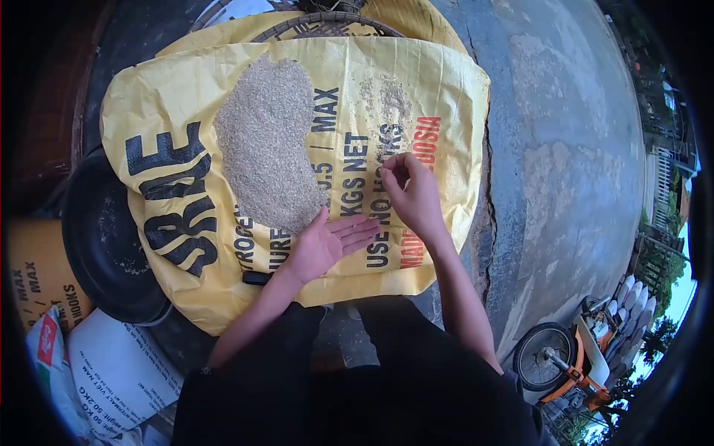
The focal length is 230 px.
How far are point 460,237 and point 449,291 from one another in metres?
0.163

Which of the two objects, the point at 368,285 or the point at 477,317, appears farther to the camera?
the point at 368,285

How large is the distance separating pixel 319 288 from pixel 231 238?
20.6cm

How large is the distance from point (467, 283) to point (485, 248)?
0.416 meters

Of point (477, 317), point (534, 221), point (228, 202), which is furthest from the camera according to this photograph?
point (534, 221)

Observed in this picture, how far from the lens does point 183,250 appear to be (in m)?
0.299

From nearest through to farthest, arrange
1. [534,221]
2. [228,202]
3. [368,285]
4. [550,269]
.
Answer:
[228,202], [368,285], [534,221], [550,269]

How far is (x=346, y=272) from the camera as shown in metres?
0.447

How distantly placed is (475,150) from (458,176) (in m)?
0.067

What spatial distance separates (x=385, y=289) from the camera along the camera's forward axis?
1.470 ft

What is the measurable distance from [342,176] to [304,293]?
24.8 centimetres

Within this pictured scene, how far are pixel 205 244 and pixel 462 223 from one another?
20.19 inches

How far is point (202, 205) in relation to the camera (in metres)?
0.304

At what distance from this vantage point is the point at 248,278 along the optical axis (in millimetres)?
421

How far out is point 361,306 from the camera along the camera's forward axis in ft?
1.479

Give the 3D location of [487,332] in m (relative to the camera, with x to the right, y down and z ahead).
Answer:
(0.221, 0.178, 0.316)

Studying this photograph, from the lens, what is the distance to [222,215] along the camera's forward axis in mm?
370

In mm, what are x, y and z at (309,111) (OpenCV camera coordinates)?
(-81, -192, 336)

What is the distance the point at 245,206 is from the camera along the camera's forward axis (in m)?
0.373

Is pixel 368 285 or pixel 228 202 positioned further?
pixel 368 285

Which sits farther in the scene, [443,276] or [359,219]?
[359,219]

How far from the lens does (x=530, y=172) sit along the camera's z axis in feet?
2.718

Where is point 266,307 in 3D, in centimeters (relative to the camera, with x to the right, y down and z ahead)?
(-16.0, 14.0, 36.1)
